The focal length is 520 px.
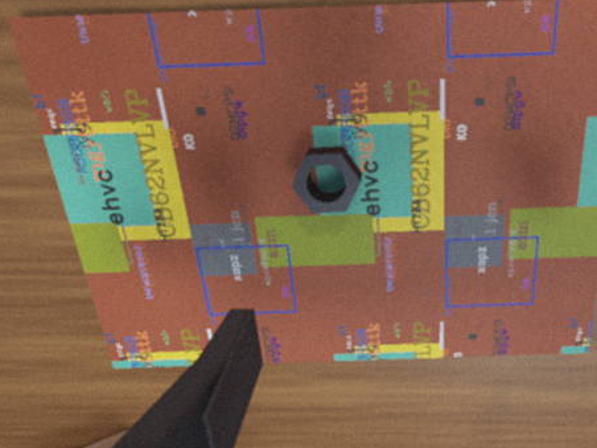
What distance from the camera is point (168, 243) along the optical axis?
0.194 meters

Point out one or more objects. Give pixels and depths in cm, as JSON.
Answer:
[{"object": "nut", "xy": [318, 196], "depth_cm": 17.1}, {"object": "book", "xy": [428, 139], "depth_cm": 16.4}]

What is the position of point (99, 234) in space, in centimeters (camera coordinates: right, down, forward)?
(-6.7, 0.4, 19.7)

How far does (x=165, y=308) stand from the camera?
20.5 centimetres

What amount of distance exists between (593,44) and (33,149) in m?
0.189

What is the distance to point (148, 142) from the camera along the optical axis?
181 mm

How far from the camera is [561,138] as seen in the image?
6.12 inches

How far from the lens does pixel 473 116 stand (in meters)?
0.158

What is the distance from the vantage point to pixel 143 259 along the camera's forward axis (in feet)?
0.650

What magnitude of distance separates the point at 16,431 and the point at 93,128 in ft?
0.503

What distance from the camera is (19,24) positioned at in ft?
0.569

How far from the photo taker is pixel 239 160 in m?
0.178

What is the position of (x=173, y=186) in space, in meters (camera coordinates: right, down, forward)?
(-0.040, -0.012, 0.185)

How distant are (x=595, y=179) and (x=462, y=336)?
7.5cm
